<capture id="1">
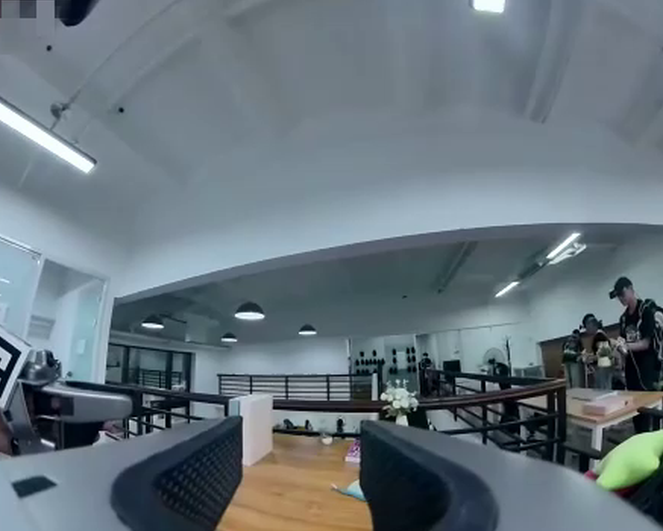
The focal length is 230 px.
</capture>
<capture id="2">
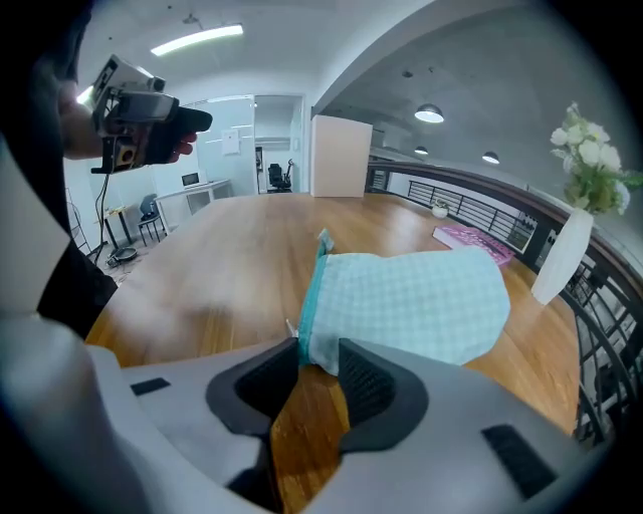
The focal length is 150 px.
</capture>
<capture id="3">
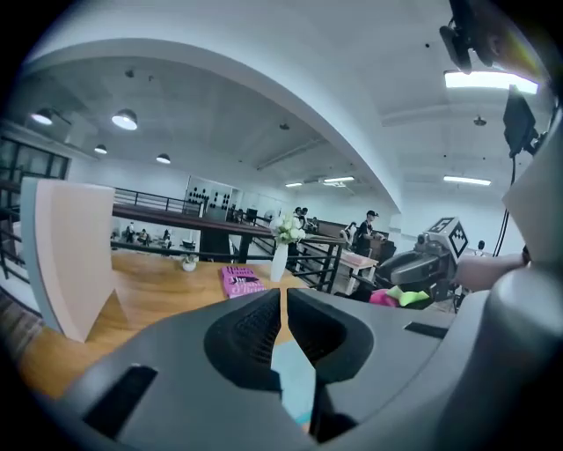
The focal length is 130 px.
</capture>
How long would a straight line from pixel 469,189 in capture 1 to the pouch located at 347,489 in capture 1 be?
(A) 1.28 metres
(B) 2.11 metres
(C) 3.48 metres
B
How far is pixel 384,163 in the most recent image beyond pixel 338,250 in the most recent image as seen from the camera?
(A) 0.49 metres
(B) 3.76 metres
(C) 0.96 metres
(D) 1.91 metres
A
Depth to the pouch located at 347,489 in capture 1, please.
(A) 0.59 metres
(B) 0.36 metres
A
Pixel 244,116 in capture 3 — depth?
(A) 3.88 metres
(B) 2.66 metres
B
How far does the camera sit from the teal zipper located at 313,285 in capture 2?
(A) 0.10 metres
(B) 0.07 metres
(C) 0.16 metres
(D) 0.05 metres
C
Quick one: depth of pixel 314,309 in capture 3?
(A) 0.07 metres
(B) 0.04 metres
A
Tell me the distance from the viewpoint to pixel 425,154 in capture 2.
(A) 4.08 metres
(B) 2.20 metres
A
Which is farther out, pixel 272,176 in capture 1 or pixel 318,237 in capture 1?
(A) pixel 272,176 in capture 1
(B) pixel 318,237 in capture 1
A
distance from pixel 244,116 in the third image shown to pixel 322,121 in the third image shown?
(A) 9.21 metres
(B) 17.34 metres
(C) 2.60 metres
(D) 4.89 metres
C
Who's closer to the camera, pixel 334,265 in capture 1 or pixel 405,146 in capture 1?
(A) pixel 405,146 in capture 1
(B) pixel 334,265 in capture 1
A
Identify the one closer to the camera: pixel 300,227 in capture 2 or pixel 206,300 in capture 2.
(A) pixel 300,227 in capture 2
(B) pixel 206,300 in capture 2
B
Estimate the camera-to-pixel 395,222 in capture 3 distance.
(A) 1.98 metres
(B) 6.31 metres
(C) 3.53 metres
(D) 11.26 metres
C
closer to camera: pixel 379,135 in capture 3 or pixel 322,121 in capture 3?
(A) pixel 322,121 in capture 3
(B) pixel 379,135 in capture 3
A
